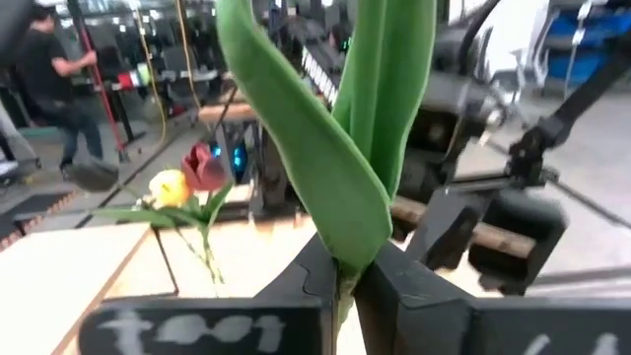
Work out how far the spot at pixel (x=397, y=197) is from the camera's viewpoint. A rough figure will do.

23 cm

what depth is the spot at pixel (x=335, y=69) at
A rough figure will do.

39 cm

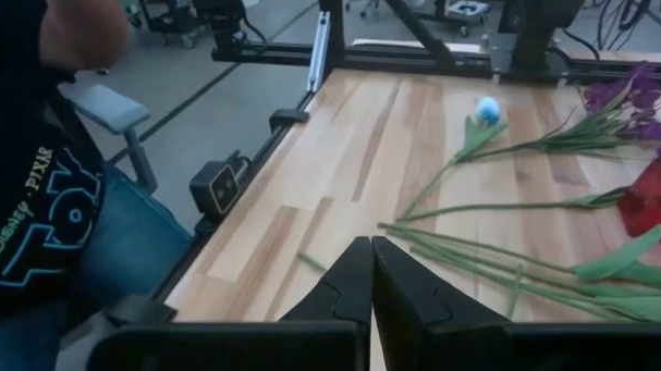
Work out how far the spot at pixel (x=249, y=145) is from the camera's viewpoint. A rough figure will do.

206 cm

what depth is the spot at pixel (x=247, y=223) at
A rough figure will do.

40 cm

